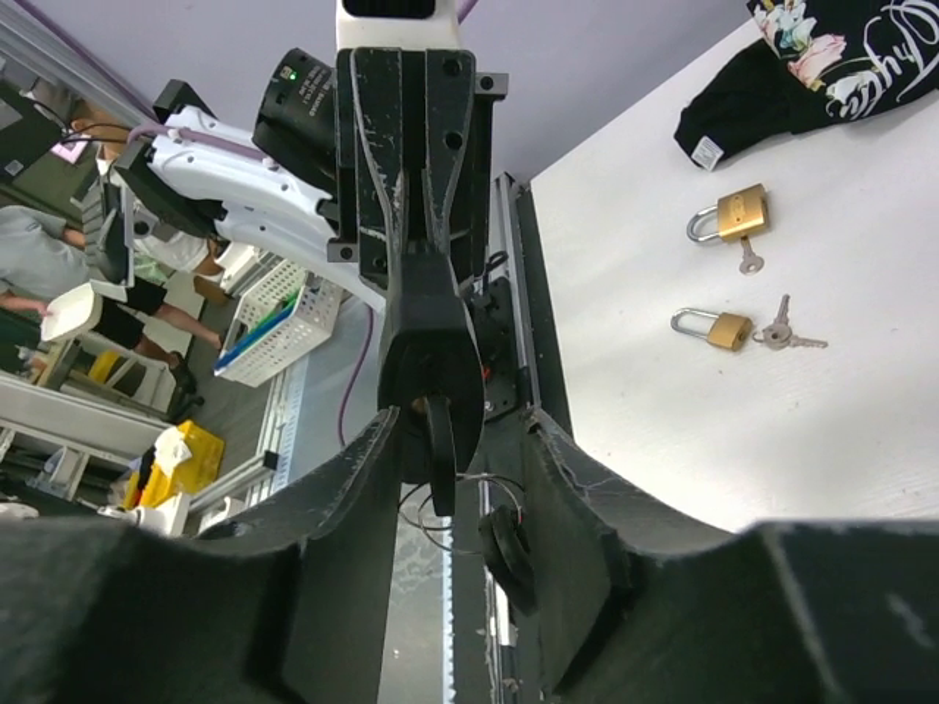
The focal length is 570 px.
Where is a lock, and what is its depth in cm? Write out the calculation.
Pixel: (741, 211)
Edge pixels: (687, 232), (767, 206)
Apparent size = sqrt((767 - 687)**2 + (232 - 206)**2) = 84 px
Physical size ~ 7.5 cm
Depth = focal length * physical size / apparent size = 570 * 7.5 / 84 = 50.9 cm
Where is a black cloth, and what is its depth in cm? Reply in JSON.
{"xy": [837, 62], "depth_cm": 46.4}
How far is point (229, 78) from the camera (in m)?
0.733
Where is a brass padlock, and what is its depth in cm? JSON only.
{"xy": [728, 333], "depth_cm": 47.1}
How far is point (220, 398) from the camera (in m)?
3.671
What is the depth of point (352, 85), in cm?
24.5
